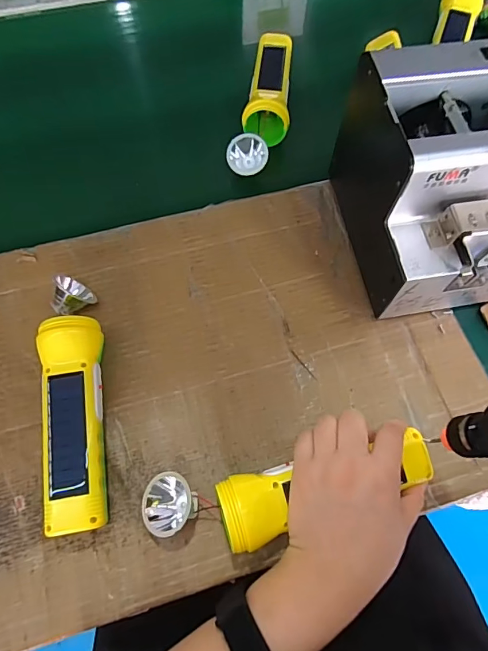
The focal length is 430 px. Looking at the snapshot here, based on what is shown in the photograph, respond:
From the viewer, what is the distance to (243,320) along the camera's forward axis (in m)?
0.405

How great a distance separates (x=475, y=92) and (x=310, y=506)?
0.356 m

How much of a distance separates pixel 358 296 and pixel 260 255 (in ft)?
0.346

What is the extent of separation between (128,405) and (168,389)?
0.122ft

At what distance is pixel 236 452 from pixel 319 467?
0.286 ft

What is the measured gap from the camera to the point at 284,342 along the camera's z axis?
0.397 meters

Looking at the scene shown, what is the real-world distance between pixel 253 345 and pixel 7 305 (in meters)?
0.238

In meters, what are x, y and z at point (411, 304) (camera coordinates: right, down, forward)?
(0.150, -0.019, 0.382)

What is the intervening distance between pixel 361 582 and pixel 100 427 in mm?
217

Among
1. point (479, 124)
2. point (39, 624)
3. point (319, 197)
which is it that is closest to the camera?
point (39, 624)

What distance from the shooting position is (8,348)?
0.391 m

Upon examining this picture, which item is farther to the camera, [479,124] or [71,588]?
[479,124]

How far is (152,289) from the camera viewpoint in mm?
417

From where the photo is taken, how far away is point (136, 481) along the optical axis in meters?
0.346

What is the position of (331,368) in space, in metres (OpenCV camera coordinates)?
(0.080, 0.040, 0.390)

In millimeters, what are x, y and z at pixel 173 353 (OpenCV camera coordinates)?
(-64, 25, 389)

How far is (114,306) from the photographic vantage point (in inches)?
16.02

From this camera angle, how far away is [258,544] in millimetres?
295

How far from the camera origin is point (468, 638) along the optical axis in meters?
0.393

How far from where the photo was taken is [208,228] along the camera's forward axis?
44.6 centimetres

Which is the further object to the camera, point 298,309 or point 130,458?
point 298,309

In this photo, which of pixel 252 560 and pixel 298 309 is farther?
pixel 298 309

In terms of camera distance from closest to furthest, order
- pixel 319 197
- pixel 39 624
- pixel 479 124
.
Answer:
1. pixel 39 624
2. pixel 479 124
3. pixel 319 197
